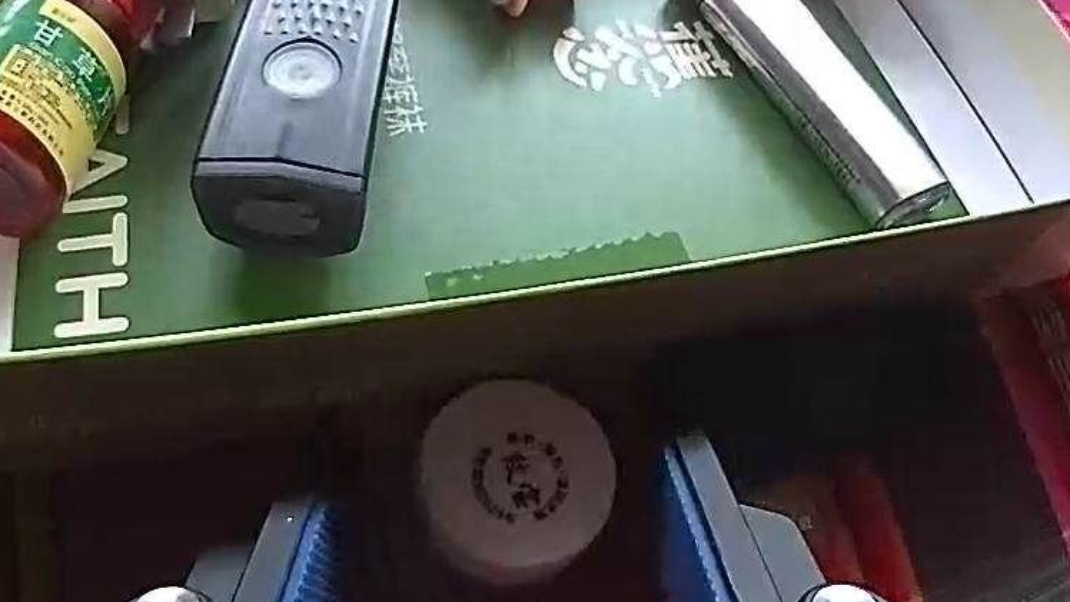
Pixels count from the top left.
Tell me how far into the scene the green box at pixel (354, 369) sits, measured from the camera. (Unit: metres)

About 0.111 m.

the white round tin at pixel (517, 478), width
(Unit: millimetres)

About 27 mm.

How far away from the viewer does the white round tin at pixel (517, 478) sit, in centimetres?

About 11.1 cm.

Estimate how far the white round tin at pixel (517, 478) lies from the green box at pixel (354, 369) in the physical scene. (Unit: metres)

About 0.025 m.

